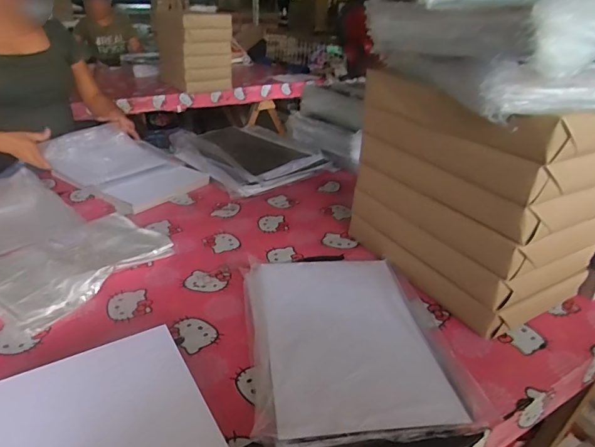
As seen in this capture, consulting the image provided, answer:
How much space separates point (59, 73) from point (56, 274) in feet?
3.144

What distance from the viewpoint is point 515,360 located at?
69.5cm

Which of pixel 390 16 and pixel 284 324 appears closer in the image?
pixel 390 16

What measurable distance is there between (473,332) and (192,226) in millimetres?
661

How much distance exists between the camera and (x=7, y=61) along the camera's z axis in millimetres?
1321

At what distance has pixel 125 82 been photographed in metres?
2.497

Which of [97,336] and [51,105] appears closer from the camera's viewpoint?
[97,336]

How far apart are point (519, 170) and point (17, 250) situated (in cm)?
94.1

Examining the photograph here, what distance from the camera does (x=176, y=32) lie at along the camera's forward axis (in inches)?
97.66

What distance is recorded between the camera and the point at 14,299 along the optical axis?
0.765 meters

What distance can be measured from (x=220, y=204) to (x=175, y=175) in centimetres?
27.6

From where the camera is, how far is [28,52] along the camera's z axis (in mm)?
1352

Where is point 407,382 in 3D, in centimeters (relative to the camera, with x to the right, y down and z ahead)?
(16.0, 23.2, 63.0)

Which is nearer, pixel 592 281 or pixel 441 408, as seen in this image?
pixel 441 408

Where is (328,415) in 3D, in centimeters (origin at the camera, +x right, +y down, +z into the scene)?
(4.1, 25.4, 57.2)

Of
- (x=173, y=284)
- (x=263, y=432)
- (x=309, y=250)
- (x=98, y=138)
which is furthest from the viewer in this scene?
(x=98, y=138)

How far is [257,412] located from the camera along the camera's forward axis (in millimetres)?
581

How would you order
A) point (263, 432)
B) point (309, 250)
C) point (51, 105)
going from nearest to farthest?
1. point (263, 432)
2. point (309, 250)
3. point (51, 105)

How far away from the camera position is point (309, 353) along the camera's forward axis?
66.7 cm

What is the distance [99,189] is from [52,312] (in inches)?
19.07

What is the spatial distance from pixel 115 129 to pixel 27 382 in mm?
1003

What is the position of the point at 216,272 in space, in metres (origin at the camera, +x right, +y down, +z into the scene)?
(-0.164, 0.100, 0.873)

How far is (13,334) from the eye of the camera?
695 mm
